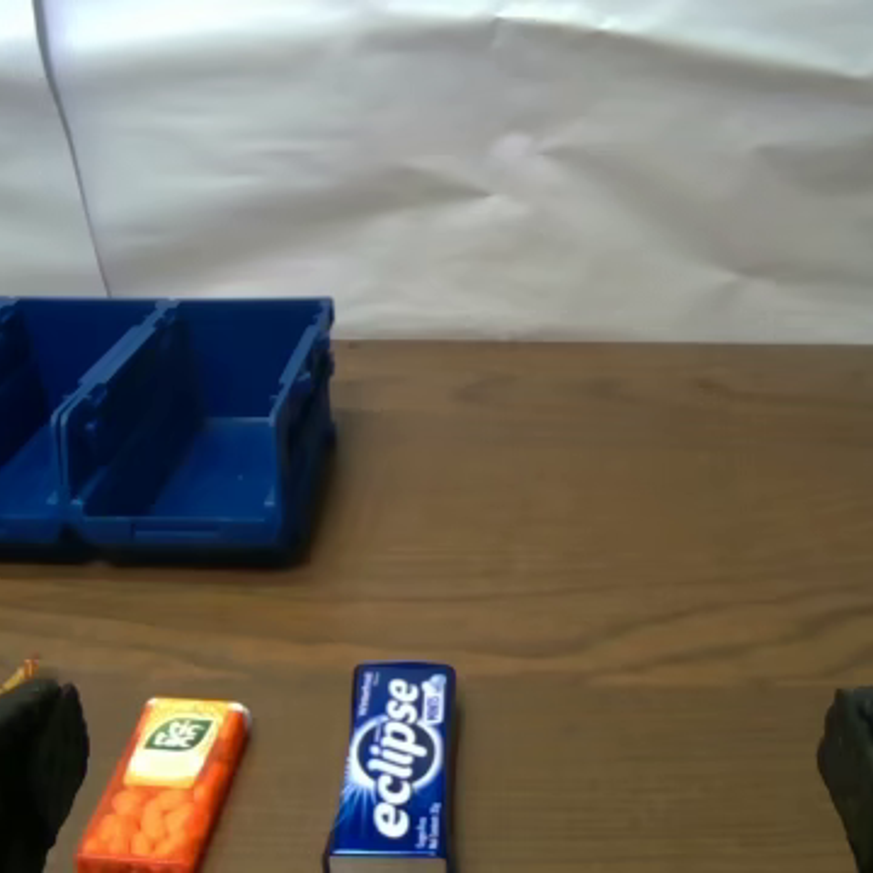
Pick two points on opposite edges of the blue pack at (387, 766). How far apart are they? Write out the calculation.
True size ~ 3.5 cm
Edge pixels: (344, 766), (451, 768)
Apparent size = sqrt((451 - 344)**2 + (768 - 766)**2) = 107 px
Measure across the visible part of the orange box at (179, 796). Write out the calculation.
True size ~ 3.8 cm
Edge pixels: (116, 770), (219, 813)
Apparent size = sqrt((219 - 116)**2 + (813 - 770)**2) = 112 px
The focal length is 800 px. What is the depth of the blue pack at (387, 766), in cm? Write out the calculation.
Depth = focal length * true size / apparent size = 800 * 3.5 / 107 = 26.2 cm
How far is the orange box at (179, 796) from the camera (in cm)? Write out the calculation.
Depth = focal length * true size / apparent size = 800 * 3.8 / 112 = 27.1 cm
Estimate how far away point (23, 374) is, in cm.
46.1
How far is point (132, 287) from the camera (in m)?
0.581
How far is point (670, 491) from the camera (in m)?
0.436
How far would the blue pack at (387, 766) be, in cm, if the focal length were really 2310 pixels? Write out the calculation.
Depth = focal length * true size / apparent size = 2310 * 3.5 / 107 = 75.6 cm
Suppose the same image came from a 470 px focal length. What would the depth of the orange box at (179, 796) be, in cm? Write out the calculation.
Depth = focal length * true size / apparent size = 470 * 3.8 / 112 = 15.9 cm
